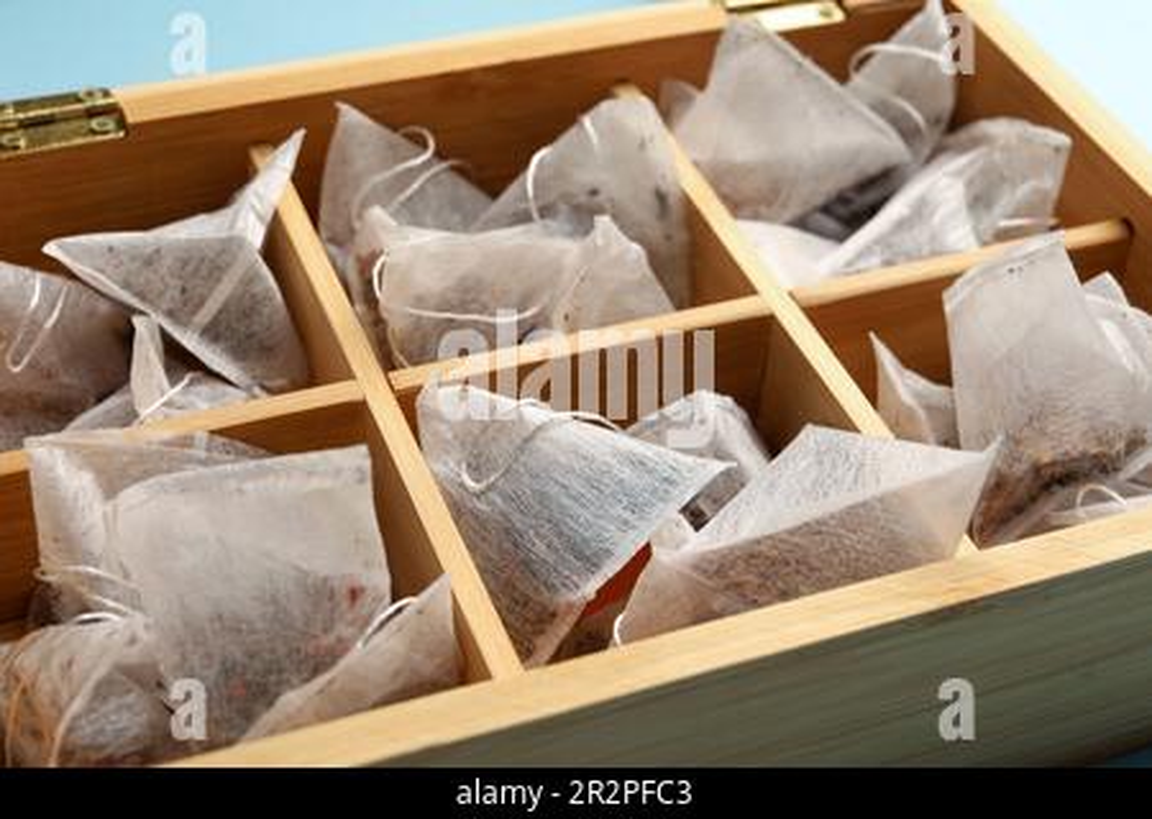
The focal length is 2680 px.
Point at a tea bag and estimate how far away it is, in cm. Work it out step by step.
Position in the image: (812, 528)
Opposite edges: (618, 625), (994, 456)
Span in the image = sqrt((994 - 618)^2 + (625 - 456)^2) = 412 px
Physical span: about 6.0 cm
Depth = focal length * physical span / span in the image = 2680 * 6.0 / 412 = 39.0 cm
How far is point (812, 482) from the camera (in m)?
0.396
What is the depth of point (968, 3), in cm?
50.2
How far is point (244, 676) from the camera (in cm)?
38.6
